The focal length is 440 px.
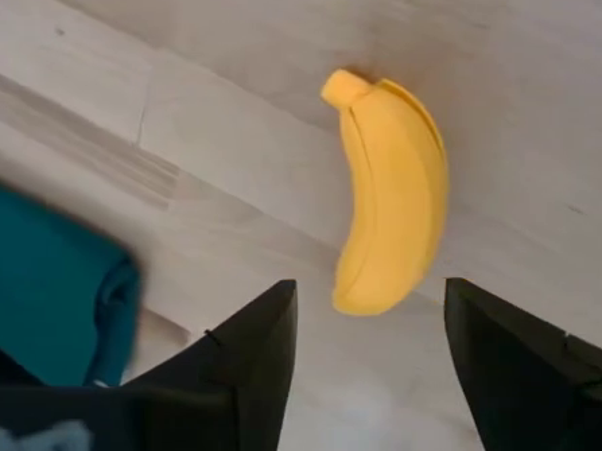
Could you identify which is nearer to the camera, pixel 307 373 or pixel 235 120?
pixel 235 120

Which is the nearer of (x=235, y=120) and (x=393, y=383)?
(x=235, y=120)

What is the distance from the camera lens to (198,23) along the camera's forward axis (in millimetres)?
168

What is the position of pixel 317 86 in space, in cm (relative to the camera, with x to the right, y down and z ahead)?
(0.6, -5.3, 16.6)

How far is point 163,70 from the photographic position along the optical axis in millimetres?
182

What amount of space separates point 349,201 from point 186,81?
8.4cm

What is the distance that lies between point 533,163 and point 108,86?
0.178 m

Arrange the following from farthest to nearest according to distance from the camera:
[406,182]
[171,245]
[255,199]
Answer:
[171,245], [255,199], [406,182]

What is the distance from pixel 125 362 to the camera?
0.900 ft

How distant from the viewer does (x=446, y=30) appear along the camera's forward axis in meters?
0.143

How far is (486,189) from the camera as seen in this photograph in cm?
16.4

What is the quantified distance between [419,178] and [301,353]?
131 mm

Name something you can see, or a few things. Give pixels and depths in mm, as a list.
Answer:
- yellow banana (387,191): 147 mm

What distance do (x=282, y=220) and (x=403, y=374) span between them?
0.103 metres

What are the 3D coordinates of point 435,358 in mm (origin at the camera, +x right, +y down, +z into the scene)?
(66, 66, 210)

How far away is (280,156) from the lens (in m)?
0.184

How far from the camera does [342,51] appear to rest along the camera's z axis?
0.157 meters

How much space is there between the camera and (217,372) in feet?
0.202
